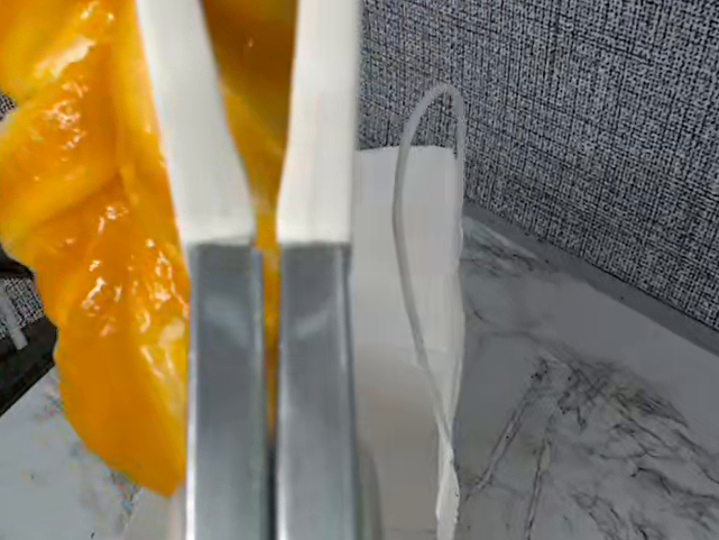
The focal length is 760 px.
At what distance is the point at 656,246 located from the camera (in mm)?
641

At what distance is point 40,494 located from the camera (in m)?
0.57

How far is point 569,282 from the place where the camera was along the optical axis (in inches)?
26.11

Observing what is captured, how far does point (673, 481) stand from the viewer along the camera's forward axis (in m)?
0.55

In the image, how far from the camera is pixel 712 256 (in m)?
0.61

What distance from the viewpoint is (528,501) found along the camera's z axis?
54.8cm

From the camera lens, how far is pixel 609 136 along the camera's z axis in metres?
0.61

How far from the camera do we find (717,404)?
584 mm

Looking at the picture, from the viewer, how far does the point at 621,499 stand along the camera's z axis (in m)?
0.54
